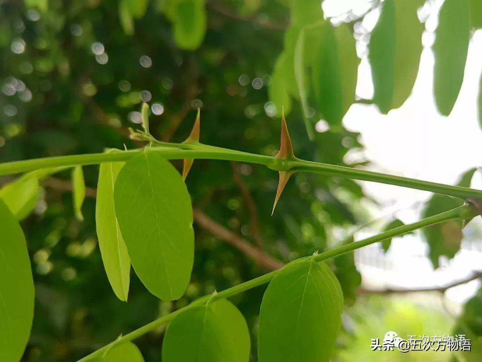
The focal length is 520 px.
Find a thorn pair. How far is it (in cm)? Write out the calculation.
Location: (284, 156)
Edge pixels: (272, 213), (284, 110)
Apparent span = √((284 - 272)² + (213 - 110)²) = 104 px
Real span ≈ 2.4 cm
Depth = focal length × real span / apparent span = 520 × 2.4 / 104 = 12.0 cm
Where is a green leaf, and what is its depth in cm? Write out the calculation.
Location: (155, 224)
Edge pixels: (143, 153), (172, 299)
Apparent span = √((172 - 143)² + (299 - 153)²) = 149 px
Real span ≈ 3.5 cm
Depth = focal length × real span / apparent span = 520 × 3.5 / 149 = 12.2 cm
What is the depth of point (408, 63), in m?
0.17
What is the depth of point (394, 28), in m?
0.17
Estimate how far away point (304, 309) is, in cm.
12.4
